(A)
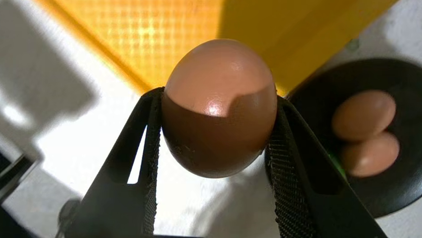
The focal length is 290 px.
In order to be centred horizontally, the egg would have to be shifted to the left.
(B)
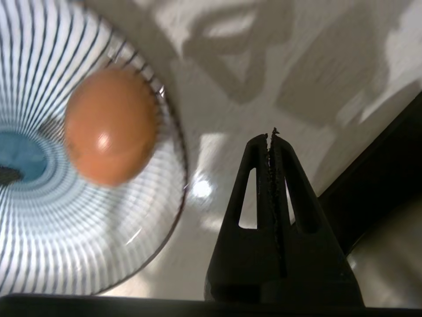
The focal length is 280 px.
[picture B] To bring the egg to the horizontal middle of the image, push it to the right.
